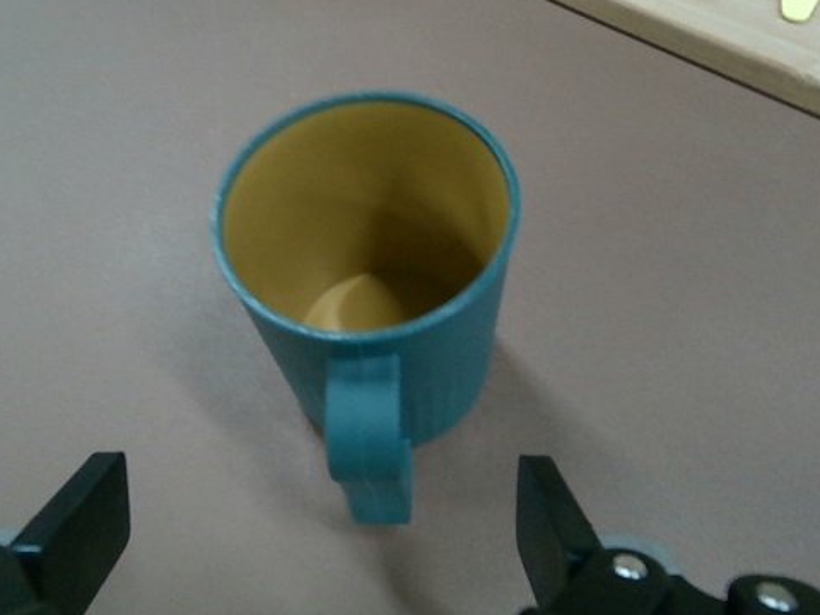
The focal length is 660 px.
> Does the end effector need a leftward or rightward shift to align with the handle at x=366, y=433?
I'd say right.
